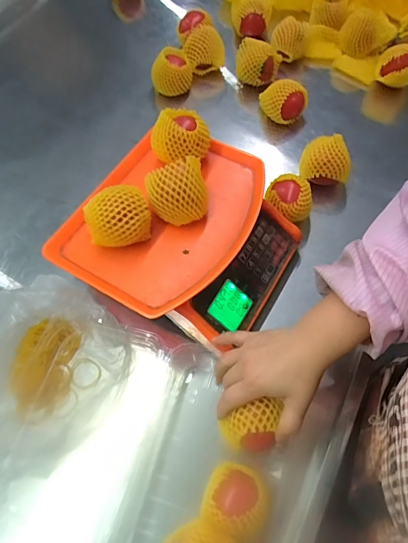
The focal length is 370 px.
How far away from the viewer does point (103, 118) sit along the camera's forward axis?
0.750m

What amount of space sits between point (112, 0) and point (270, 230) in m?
0.770

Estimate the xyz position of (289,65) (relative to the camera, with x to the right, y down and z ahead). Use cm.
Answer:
(18.3, -44.2, 80.1)

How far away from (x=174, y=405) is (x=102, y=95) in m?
0.630

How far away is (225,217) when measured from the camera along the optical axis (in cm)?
51.5

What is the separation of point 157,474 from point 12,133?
67.7cm

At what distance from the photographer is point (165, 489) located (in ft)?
1.522

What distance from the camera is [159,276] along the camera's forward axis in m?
0.472

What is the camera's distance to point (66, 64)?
815 millimetres

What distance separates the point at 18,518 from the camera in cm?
44.8

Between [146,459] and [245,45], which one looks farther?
[245,45]

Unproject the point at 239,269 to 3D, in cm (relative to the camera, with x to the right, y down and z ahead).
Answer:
(5.1, -0.3, 53.0)

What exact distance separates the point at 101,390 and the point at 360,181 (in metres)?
0.547

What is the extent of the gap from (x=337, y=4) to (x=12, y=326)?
86.2 cm

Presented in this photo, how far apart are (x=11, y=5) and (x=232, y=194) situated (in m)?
0.764

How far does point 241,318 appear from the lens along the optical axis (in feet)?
1.728

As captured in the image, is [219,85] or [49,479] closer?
[49,479]

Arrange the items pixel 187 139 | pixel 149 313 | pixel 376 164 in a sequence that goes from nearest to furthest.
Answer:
pixel 149 313
pixel 187 139
pixel 376 164

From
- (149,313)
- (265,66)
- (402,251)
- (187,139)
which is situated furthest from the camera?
(265,66)

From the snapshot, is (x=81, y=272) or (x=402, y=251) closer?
(x=402, y=251)

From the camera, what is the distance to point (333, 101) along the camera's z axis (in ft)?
2.546

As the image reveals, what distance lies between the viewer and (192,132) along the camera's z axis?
49.8 cm

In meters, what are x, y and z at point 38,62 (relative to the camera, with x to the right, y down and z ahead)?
(-0.363, -0.458, 0.821)
